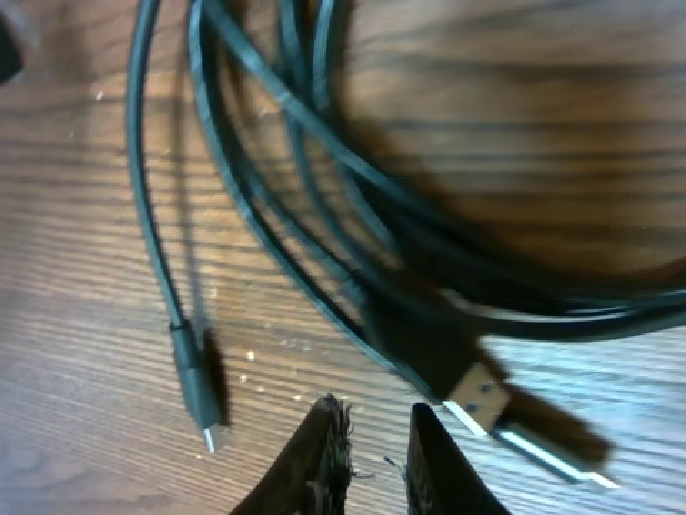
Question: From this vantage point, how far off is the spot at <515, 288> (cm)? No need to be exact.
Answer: 10cm

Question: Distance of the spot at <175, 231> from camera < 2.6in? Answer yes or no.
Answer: No

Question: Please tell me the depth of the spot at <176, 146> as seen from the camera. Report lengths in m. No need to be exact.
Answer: 0.13m

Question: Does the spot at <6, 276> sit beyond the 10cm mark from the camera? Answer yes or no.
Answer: Yes

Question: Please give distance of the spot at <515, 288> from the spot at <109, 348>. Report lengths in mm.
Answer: 153mm

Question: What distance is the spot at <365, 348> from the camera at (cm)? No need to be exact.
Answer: 12cm

